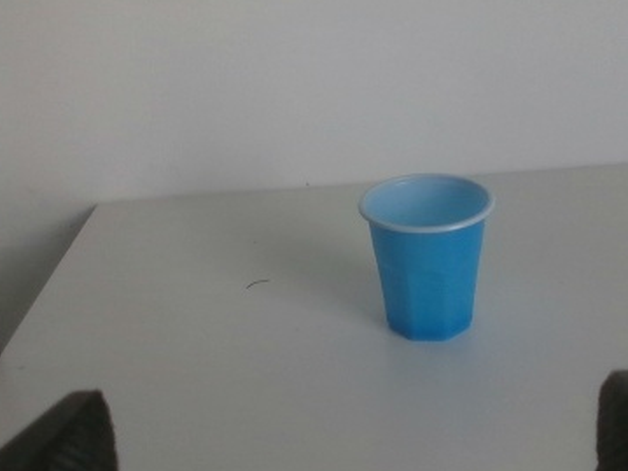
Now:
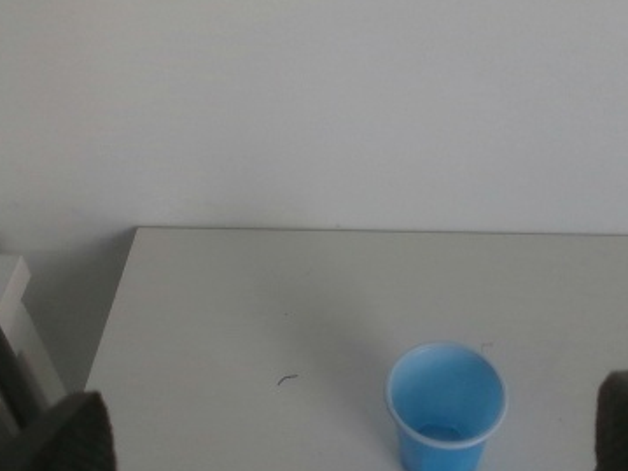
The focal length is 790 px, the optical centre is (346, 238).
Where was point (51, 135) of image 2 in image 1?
[9, 90]
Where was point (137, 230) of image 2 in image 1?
[95, 208]
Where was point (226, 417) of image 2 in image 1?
[189, 315]
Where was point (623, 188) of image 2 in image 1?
[589, 105]
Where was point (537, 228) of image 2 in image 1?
[511, 166]
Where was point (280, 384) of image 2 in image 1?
[249, 287]
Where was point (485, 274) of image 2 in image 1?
hidden
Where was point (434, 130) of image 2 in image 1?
[393, 48]
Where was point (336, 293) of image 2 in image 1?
[307, 225]
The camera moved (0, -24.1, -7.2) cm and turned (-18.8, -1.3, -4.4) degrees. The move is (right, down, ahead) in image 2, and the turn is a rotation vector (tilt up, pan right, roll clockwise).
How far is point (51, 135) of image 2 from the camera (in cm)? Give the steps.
Same point in image 1: (9, 90)
Lens distortion: small
Without the rotation = (9, 90) rotated by (18.8, 1.3, 4.4) degrees = (11, -234)
Parallax in y = -234 − 135 = -369 px
Pixels from centre = -234 − 238 = -472 px
Depth = (focal length × move down − pixels from centre × move ahead) / parallax = (790 × (-24.1) − (-472) × (-7.2)) / (-369) = (-19039 − 3398.4) / (-369) = -22437.4 / (-369) = 60.8 cm
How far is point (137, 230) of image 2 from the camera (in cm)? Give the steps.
Same point in image 1: (95, 208)
Lens distortion: small
Without the rotation = (95, 208) rotated by (18.8, 1.3, 4.4) degrees = (111, -84)
Parallax in y = -84 − 230 = -314 px
Pixels from centre = -84 − 238 = -322 px
Depth = (focal length × move down − pixels from centre × move ahead) / parallax = (790 × (-24.1) − (-322) × (-7.2)) / (-314) = (-19039 − 2318.4) / (-314) = -21357.4 / (-314) = 68.0 cm
